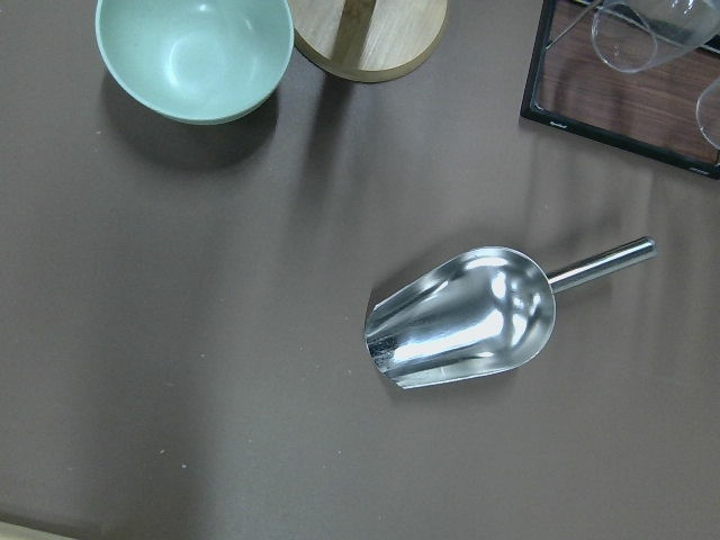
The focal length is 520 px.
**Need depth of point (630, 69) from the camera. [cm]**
45.0 centimetres

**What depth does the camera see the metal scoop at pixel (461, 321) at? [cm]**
41.3 centimetres

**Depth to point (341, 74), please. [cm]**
43.4 centimetres

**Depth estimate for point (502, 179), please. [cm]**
45.5 centimetres

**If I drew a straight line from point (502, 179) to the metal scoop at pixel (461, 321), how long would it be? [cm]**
13.4 centimetres

